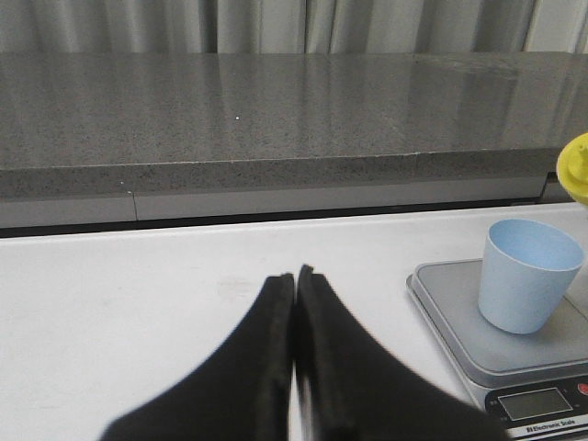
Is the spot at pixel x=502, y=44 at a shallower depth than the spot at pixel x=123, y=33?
No

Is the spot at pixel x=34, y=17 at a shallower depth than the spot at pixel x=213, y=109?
No

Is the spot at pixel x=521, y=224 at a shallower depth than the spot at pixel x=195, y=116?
Yes

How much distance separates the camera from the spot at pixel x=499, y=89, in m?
0.879

